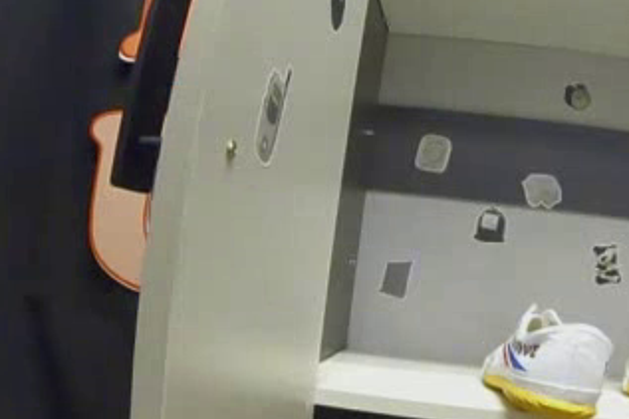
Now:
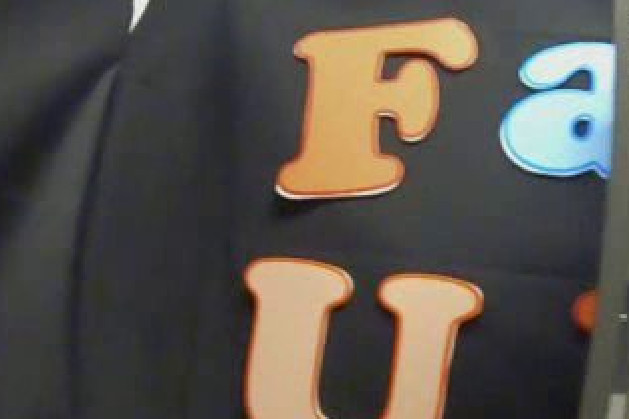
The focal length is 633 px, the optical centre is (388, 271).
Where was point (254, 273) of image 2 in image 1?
[98, 128]
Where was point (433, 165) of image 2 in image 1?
hidden
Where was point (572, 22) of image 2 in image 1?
out of view
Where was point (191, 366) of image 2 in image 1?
[43, 219]
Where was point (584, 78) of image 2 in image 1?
out of view
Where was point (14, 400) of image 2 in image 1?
out of view
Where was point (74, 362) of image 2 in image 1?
out of view
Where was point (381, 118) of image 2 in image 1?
hidden
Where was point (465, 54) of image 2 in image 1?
out of view
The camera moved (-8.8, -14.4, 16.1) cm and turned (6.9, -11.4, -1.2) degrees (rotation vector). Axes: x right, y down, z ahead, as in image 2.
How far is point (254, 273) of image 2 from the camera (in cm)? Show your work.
Same point in image 1: (98, 128)
Lens distortion: too large to triangulate
Depth by eye ≈ 86.3 cm
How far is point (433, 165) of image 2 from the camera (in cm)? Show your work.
Same point in image 1: hidden, so can't triangulate
Depth by eye ≈ 83.7 cm
